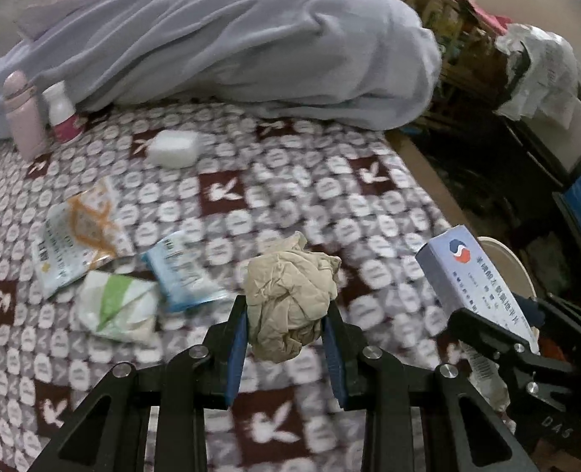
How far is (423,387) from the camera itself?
0.060 meters

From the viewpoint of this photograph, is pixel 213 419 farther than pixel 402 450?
Yes

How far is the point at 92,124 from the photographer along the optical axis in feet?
1.015

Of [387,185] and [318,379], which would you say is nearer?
[318,379]

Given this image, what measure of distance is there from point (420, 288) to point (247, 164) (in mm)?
224

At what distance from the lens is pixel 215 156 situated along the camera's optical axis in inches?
11.63

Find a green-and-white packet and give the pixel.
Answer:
(120, 304)

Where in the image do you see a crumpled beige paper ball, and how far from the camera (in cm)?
[290, 290], 10.1 cm

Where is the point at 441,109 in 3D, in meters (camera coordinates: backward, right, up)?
(-0.954, 0.703, 0.594)

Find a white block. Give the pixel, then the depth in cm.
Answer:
(175, 148), 26.1 cm

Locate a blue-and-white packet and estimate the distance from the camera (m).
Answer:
[183,271], 0.192 m

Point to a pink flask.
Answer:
[25,115]

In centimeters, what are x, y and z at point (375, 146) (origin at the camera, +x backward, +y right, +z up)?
(-31.8, 11.3, 11.8)

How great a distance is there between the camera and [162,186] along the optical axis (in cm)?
26.7

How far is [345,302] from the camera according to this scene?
208 mm

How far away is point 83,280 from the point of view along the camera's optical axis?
19.0 cm

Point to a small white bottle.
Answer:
(63, 113)

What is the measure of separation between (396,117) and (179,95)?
0.331 m

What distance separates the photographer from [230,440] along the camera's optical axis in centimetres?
13.6

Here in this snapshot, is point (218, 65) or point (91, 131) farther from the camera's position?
point (91, 131)

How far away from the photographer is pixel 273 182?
261 mm

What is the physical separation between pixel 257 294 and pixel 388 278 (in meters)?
0.150

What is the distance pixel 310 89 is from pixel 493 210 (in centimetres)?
135.6
